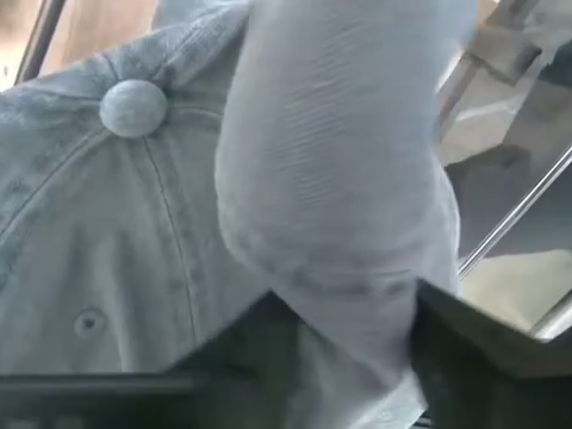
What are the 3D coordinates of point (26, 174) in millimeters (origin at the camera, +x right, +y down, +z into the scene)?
(-76, -12, 118)

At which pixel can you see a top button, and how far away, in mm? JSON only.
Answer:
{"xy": [135, 106], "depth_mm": 116}

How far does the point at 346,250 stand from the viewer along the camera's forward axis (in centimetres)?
8.2

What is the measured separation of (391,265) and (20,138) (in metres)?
0.110

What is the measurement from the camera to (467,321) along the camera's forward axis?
73 millimetres

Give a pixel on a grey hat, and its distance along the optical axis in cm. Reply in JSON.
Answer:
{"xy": [140, 227], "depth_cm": 12.4}

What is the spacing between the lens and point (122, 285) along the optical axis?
125 millimetres

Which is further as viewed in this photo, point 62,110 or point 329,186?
point 62,110

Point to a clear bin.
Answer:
[570, 131]

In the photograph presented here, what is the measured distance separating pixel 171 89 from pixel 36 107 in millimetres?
38

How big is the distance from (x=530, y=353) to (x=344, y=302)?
1.44 inches

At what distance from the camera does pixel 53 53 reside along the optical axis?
185 mm

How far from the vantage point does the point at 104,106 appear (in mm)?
115

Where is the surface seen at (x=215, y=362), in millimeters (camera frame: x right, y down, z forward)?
(-11, 23, 61)

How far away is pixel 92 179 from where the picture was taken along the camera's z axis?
0.122 meters

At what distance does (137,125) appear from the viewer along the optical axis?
0.118m

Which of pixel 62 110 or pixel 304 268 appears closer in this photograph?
pixel 304 268

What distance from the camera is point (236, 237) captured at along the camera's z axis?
86 mm

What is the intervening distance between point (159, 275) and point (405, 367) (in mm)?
79
